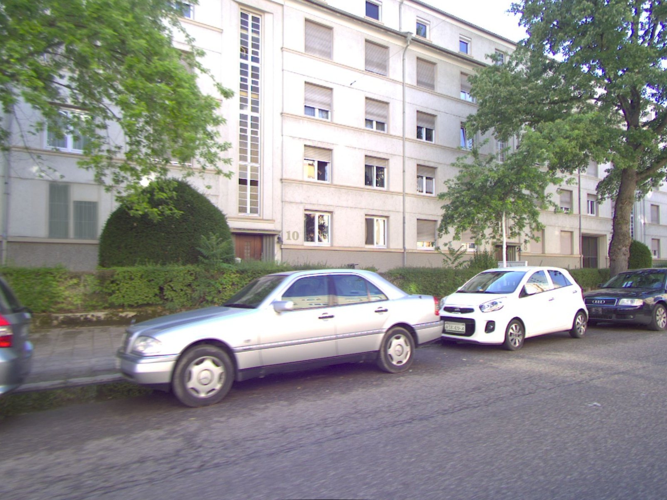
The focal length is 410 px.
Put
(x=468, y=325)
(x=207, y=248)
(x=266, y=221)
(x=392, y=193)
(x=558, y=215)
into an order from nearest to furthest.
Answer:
1. (x=468, y=325)
2. (x=207, y=248)
3. (x=266, y=221)
4. (x=392, y=193)
5. (x=558, y=215)

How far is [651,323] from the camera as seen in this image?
31.6 feet

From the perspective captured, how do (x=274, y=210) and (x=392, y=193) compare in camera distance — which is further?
(x=392, y=193)

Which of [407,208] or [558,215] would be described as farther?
[558,215]

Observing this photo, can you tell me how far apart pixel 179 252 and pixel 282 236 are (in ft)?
28.1

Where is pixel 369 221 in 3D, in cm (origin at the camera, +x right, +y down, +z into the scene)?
(221, -166, 2503)

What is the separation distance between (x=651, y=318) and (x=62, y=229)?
59.9ft

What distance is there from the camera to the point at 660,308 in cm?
981

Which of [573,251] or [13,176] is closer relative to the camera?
[13,176]

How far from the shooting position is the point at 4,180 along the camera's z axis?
1391 cm

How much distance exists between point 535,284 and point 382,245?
13.6m

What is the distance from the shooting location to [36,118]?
7069 mm

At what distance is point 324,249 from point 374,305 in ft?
48.2

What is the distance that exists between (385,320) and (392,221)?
17328mm

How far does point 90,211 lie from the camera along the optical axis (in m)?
15.2

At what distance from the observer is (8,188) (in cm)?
1397

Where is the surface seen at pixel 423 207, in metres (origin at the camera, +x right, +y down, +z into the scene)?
(5.18, -2.34, 23.73)

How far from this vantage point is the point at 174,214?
36.0 ft

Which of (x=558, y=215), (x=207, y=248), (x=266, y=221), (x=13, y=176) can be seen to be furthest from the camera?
(x=558, y=215)

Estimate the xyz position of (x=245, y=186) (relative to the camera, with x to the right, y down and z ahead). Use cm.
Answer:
(-488, -340, 2273)

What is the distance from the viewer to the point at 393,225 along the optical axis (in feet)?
74.1

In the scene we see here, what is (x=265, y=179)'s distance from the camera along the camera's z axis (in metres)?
19.0

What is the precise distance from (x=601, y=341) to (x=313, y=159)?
15.5 m
